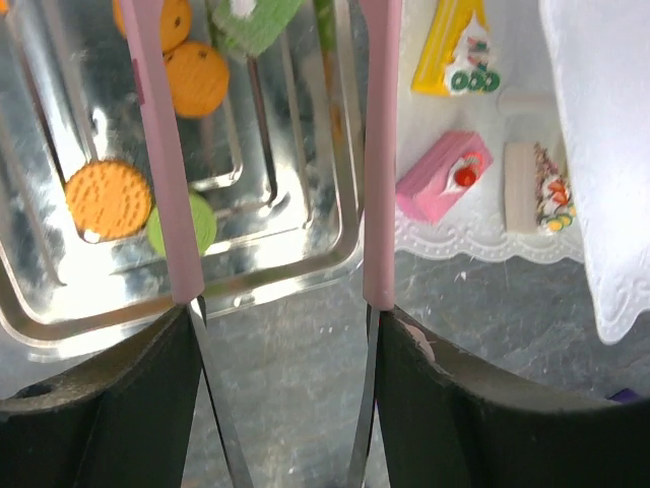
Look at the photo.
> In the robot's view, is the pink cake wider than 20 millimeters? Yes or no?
Yes
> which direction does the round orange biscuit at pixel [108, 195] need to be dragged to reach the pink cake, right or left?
Right
